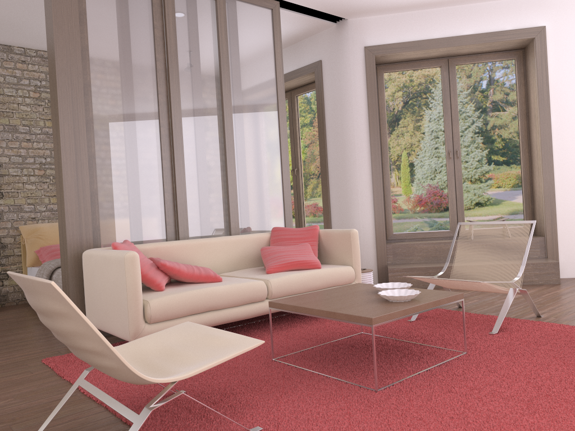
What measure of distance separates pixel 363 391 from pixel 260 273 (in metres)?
1.90

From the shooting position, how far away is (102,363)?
1862 mm

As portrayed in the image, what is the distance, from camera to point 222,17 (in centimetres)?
490

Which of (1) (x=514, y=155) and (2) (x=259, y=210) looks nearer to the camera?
(2) (x=259, y=210)

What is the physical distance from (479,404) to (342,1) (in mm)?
4610

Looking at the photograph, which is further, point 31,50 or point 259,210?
point 31,50

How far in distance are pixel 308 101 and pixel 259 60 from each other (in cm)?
205

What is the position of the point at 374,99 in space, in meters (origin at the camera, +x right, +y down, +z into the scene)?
(1.05, -1.40, 5.99)

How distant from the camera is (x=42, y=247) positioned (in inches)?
238

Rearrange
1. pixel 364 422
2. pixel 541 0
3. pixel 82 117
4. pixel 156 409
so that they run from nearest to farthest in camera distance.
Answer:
pixel 364 422 < pixel 156 409 < pixel 82 117 < pixel 541 0

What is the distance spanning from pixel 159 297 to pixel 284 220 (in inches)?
88.4

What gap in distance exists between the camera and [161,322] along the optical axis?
329cm

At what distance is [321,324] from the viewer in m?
4.04

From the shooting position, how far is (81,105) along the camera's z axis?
399 cm

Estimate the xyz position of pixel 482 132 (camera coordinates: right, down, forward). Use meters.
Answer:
(2.42, -1.03, 6.16)

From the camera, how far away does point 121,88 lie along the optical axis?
14.2 ft

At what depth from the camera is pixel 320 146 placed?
21.3 ft

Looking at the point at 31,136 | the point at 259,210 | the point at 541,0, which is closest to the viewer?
the point at 259,210

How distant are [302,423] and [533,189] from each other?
5010mm

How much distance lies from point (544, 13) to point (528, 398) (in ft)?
16.3

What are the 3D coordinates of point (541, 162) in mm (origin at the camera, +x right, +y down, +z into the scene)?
(2908, -609, 5712)

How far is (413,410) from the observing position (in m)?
2.24

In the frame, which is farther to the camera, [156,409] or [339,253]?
[339,253]
